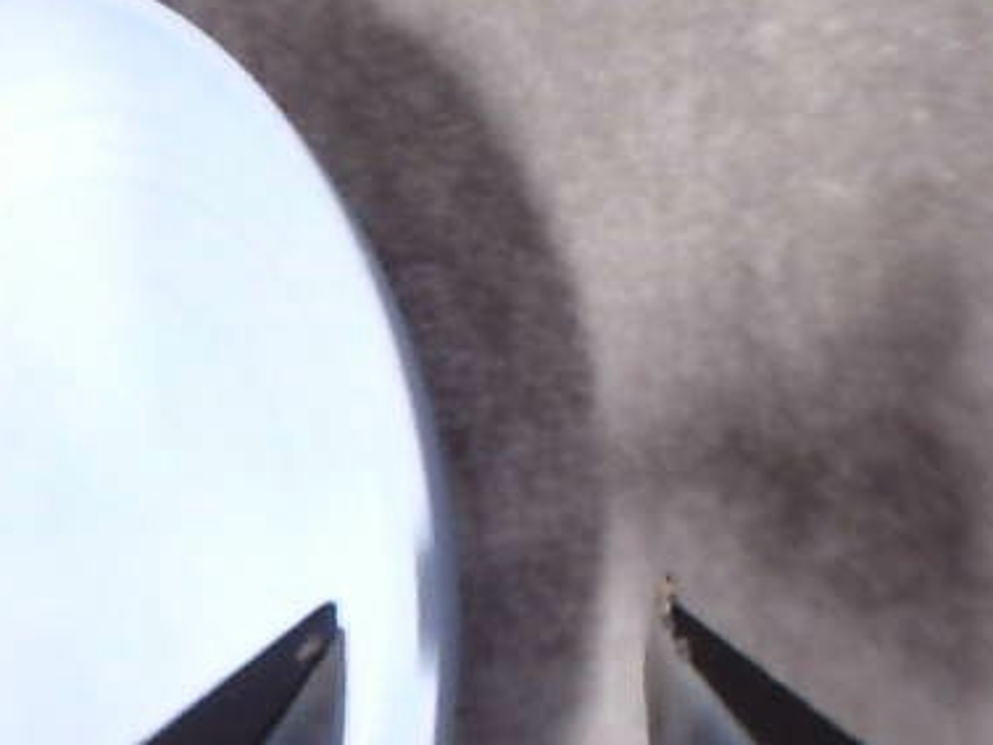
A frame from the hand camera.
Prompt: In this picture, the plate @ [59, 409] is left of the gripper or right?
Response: left

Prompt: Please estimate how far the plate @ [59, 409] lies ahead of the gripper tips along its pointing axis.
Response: approx. 96 mm

